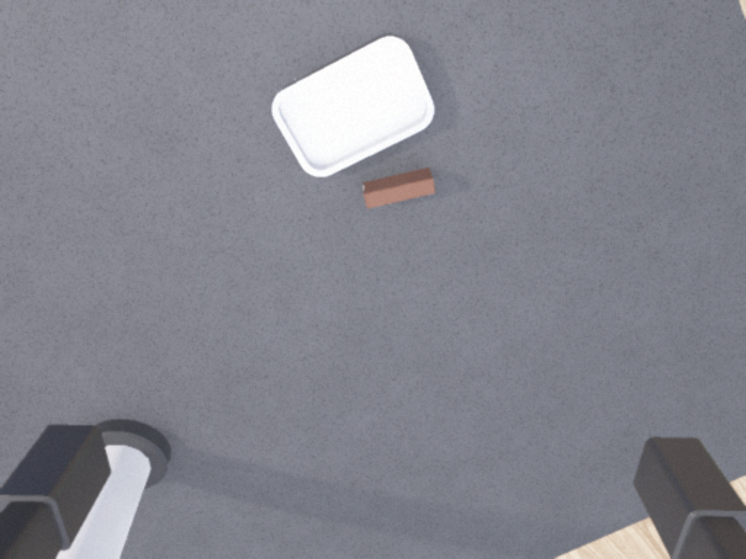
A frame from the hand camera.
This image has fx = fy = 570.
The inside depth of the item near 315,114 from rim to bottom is 1.3 cm.
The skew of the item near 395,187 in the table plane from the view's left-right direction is 13°.
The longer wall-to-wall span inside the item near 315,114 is 9.9 cm.
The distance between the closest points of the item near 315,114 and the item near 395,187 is 2.3 cm.
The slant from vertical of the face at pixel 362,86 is 90°.
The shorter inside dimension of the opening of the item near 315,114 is 6.2 cm.
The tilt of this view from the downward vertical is 31°.
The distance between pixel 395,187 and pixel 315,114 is 8.1 cm.
